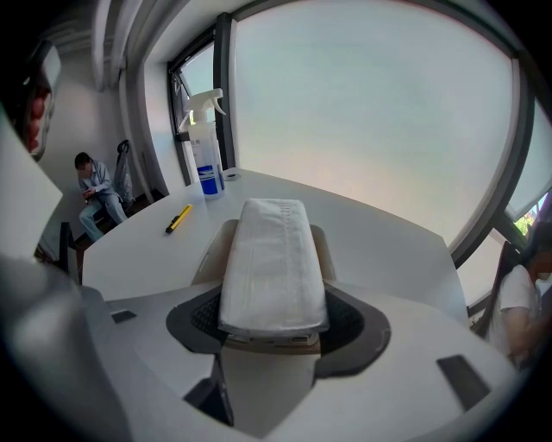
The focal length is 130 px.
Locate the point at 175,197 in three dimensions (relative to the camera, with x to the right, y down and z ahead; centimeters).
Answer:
(-30.0, -6.1, 33.1)

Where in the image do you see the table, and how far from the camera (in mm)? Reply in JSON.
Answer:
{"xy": [388, 249], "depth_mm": 201}

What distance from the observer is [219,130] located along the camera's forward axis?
0.776 m

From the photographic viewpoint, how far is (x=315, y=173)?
0.699m

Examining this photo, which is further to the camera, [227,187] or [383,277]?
[227,187]

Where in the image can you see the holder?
(209,249)

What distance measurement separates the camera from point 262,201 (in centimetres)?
12.5

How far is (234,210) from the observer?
11.14 inches

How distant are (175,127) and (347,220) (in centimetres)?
183.7

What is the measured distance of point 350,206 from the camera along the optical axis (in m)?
0.315

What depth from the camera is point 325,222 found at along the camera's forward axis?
26.1 cm

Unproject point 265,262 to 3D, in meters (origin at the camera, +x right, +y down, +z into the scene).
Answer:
(-0.008, 0.032, 0.091)

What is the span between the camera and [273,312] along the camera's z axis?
6.7 cm

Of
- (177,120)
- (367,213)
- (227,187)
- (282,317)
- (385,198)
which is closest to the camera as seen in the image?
(282,317)

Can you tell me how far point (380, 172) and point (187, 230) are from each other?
2.507ft

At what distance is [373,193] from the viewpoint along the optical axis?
1.892 feet

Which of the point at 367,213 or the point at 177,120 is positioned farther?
the point at 177,120

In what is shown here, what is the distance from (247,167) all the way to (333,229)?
0.881 m

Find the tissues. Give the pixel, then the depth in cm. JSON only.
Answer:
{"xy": [272, 255], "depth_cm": 9.5}

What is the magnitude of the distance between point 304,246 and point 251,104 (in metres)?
0.928
